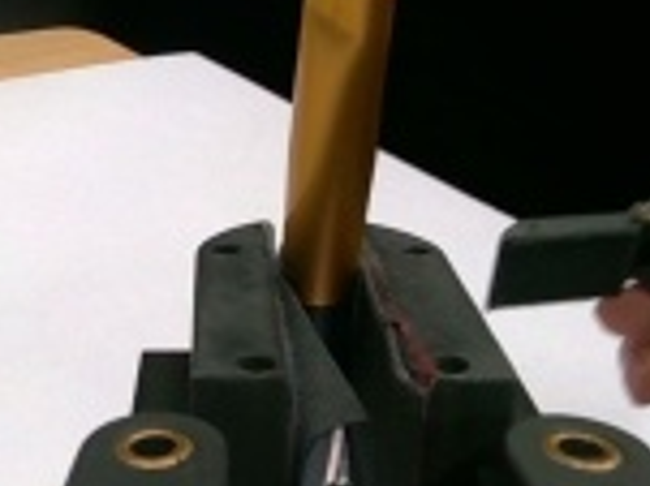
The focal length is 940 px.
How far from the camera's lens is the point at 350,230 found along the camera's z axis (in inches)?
3.86

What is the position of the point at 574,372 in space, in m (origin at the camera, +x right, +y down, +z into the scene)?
(0.113, 0.060, 0.444)

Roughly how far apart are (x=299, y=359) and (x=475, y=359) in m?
0.017

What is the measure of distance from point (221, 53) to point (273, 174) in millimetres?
1028

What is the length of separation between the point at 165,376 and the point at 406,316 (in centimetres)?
2.4

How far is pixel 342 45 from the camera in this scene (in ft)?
0.290

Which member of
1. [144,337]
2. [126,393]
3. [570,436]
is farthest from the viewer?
[144,337]

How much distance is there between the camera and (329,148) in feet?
0.304

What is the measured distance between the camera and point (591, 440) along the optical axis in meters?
0.074

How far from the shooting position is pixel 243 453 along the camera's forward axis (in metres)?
0.077

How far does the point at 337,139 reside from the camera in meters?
0.092

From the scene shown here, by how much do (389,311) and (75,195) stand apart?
14.47 inches

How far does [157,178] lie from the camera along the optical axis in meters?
0.479

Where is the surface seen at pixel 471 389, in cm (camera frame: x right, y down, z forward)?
(1.2, 1.2, 7.8)

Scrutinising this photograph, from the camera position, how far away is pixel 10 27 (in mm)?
1474

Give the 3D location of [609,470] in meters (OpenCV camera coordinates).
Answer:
(0.020, 0.017, 0.071)

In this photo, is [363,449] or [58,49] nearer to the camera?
[363,449]

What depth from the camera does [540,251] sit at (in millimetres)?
251

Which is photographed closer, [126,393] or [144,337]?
[126,393]

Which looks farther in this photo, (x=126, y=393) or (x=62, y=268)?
(x=62, y=268)

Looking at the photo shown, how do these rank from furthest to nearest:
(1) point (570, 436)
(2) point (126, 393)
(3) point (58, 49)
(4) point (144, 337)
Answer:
1. (3) point (58, 49)
2. (4) point (144, 337)
3. (2) point (126, 393)
4. (1) point (570, 436)

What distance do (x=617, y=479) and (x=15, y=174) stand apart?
407 millimetres
